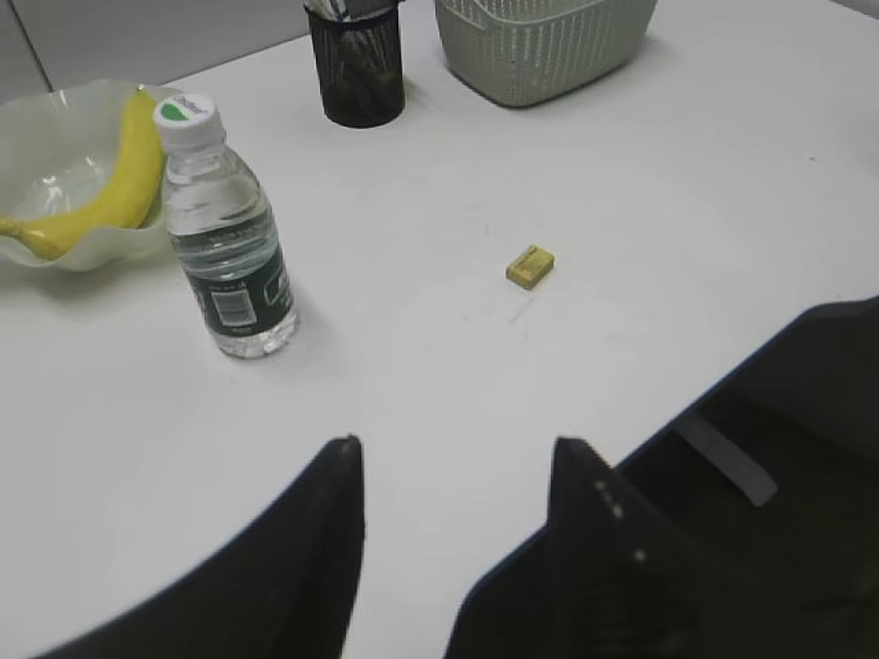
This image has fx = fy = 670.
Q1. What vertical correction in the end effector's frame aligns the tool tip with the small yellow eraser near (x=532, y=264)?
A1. The gripper's vertical error to the small yellow eraser near (x=532, y=264), expressed in its own frame, is 7.6 cm down.

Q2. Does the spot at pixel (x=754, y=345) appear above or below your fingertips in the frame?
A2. In the frame, the spot at pixel (x=754, y=345) is above the fingertips.

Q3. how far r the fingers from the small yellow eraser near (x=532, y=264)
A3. The small yellow eraser near (x=532, y=264) is 37.8 cm away.

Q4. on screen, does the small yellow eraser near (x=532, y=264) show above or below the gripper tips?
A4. The small yellow eraser near (x=532, y=264) appears above the gripper tips in the photo.

